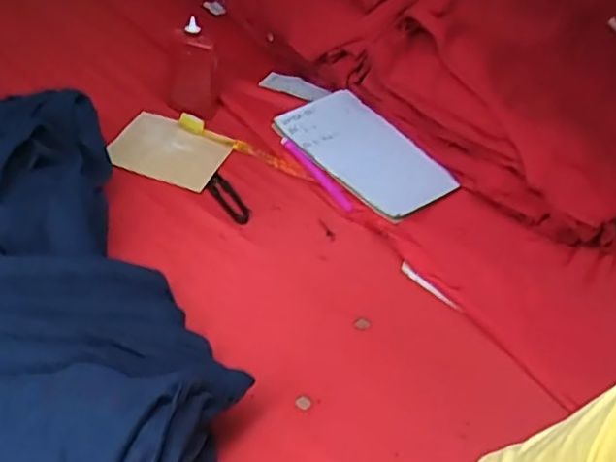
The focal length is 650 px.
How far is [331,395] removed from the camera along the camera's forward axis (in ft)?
1.769

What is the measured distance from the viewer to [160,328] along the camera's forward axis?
50.4 cm

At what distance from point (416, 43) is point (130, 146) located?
358 mm

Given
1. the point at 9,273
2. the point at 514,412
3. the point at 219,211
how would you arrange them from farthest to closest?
the point at 219,211 → the point at 514,412 → the point at 9,273

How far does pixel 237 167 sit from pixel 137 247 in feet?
0.523

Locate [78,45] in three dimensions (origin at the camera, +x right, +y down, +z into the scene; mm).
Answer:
(-320, -259, 906)

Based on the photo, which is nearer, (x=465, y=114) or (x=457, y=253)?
(x=457, y=253)

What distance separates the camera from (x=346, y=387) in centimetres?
54.6

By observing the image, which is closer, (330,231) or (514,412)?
(514,412)

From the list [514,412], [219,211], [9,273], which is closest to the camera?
[9,273]

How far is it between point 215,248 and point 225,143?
0.163 m

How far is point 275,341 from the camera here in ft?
1.885

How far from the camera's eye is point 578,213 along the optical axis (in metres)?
0.670

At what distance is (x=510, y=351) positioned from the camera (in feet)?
1.946

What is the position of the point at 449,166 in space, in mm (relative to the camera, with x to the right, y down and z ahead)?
(164, -75, 752)

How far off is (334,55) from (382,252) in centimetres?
29.9

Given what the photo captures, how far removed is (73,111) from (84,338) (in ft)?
0.835

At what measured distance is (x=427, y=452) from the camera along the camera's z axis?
0.515 metres

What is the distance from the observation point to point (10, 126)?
0.600m

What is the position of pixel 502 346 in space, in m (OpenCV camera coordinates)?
(0.179, 0.106, 0.596)

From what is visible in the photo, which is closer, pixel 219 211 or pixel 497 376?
pixel 497 376

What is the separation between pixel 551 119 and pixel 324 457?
1.533 ft

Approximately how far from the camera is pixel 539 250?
68.0cm
